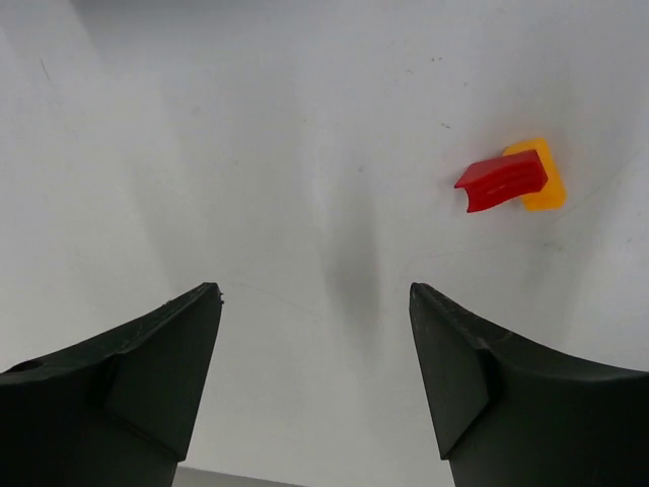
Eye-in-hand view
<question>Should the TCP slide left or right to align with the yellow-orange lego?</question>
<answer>Right</answer>
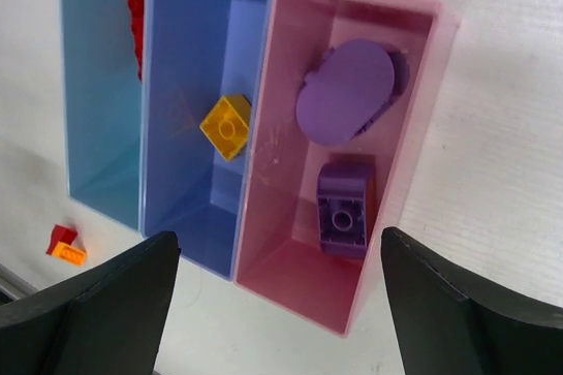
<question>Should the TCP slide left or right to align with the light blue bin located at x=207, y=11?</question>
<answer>Left</answer>
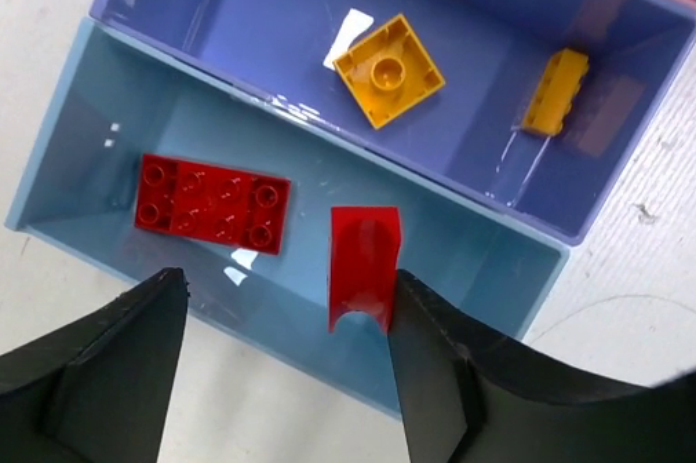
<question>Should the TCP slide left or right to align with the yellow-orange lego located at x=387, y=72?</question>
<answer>Right</answer>
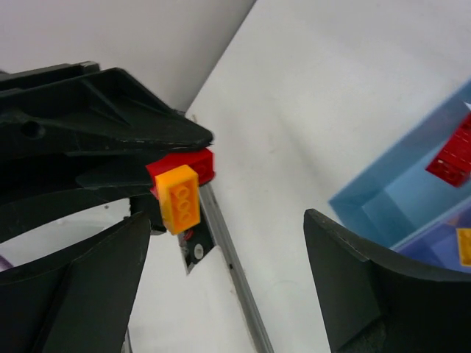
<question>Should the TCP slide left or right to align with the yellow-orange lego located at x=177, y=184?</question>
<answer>Left</answer>
